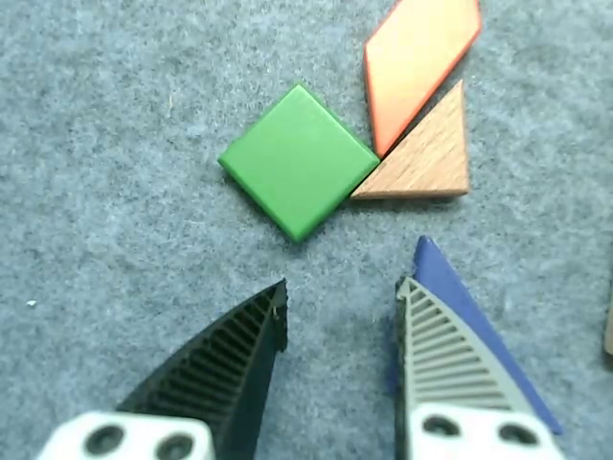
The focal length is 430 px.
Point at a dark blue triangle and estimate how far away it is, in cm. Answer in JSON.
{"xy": [435, 273], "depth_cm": 12.4}
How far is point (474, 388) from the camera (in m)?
0.082
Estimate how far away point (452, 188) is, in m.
0.127
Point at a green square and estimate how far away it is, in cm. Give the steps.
Location: (299, 163)
Edges: (258, 122), (339, 202)
Apparent span = √((339 − 258)² + (202 − 122)²) = 114 px
True span ≈ 3.4 cm
Distance = focal length × true span / apparent span = 430 × 3.4 / 114 = 12.8 cm
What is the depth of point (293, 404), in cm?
13.1
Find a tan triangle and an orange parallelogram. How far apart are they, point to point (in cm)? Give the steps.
Tan triangle: at (426, 165), depth ≈ 12.7 cm
Orange parallelogram: at (414, 50), depth ≈ 13.0 cm
Difference in the image plane ≈ 3.5 cm
Depth difference = 13.0 − 12.7 = 0.3 cm
Straight-line distance = √(difference in the image plane² + depth difference²) = √(3.5² + 0.3²) = 3.5 cm
